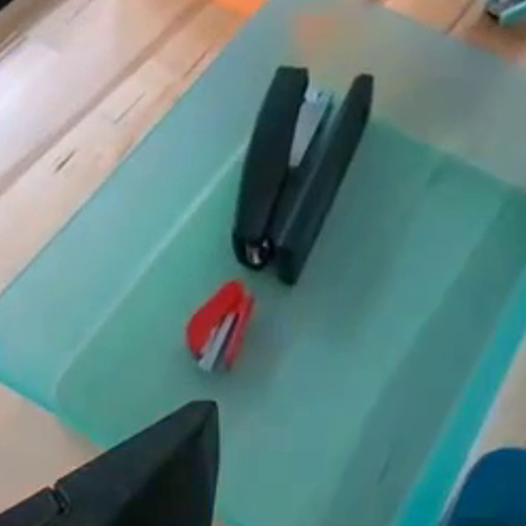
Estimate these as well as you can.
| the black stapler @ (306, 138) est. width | 5.1 centimeters |
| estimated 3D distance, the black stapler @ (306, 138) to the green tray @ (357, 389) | 13.5 centimeters |
